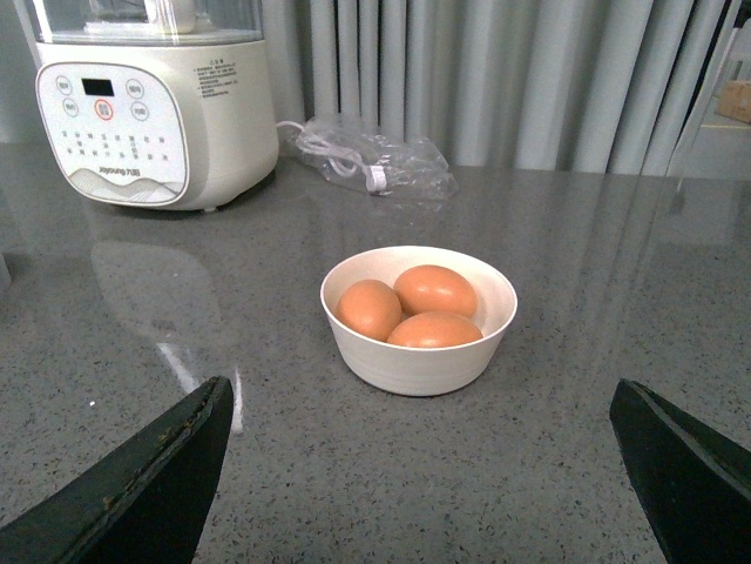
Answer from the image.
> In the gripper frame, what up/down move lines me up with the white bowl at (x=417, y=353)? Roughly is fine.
Shift 3 in down.
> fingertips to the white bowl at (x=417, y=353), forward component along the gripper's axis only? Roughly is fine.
About 5 in.
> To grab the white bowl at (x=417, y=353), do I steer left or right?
Pretty sure it's right.
